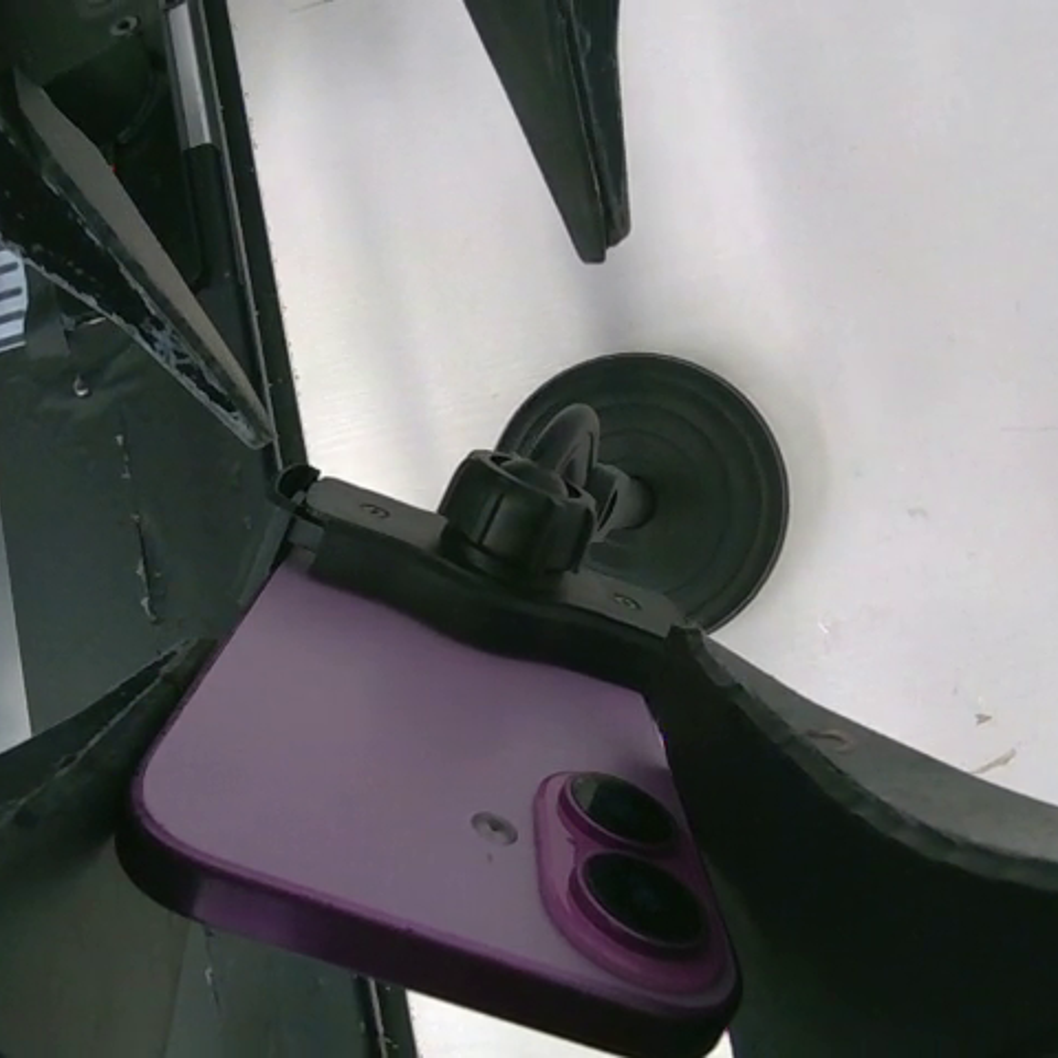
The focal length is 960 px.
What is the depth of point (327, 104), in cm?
40.5
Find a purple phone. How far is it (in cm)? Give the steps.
Position in the image: (404, 803)
Edges: (172, 718), (717, 915)
Size in pixels = √((717 - 172)² + (915 - 718)²) = 580 px
Actual size ≈ 6.5 cm
Depth = focal length × actual size / size in pixels = 960 × 6.5 / 580 = 10.8 cm
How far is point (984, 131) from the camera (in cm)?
34.9
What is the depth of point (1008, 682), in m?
0.34
